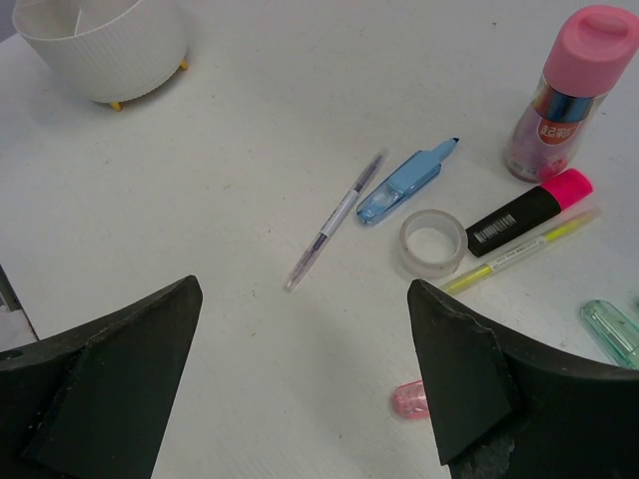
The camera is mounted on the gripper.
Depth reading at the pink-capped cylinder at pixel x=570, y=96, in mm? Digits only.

242

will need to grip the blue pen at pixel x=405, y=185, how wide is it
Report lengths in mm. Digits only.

26

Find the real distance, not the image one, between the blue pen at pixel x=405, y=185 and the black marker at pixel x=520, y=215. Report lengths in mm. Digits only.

90

